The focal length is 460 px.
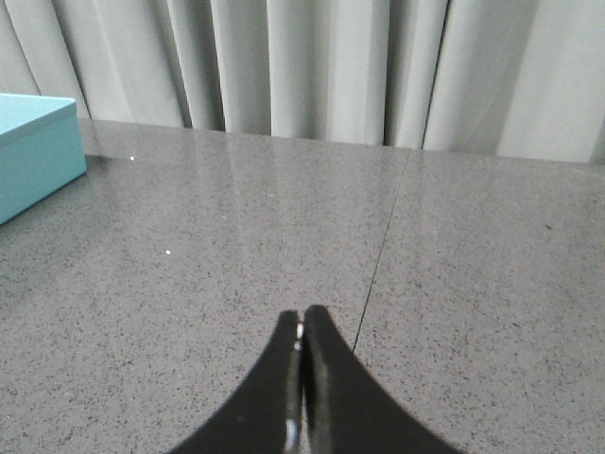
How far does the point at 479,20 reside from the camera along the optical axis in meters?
0.597

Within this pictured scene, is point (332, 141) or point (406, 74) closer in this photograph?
point (406, 74)

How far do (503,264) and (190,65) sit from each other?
22.25 inches

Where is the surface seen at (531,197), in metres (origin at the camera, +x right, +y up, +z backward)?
(0.282, 0.023, -0.570)

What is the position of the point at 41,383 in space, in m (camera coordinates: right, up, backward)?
(-0.193, -0.125, -0.351)

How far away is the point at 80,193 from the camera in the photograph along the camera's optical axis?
0.612 meters

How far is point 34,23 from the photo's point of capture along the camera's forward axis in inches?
30.91

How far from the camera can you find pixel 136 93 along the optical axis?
2.660 ft

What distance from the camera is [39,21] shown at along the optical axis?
2.566 feet

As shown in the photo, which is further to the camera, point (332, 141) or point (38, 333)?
point (332, 141)

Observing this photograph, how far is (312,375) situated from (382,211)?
47.6cm

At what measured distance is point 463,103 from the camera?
66.0 centimetres

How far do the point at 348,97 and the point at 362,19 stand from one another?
112 millimetres

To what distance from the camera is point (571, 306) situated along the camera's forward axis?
40.4 centimetres

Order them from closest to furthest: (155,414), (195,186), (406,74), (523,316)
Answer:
(155,414)
(523,316)
(195,186)
(406,74)

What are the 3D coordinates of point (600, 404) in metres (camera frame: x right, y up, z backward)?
(0.206, -0.129, -0.321)

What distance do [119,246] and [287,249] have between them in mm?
183

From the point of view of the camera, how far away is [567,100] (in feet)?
2.050

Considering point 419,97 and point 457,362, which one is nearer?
point 457,362

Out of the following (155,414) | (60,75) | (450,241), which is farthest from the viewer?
(60,75)

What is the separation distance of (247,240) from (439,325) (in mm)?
219

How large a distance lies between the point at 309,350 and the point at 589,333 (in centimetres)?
37.4

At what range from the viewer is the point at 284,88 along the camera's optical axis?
0.726m
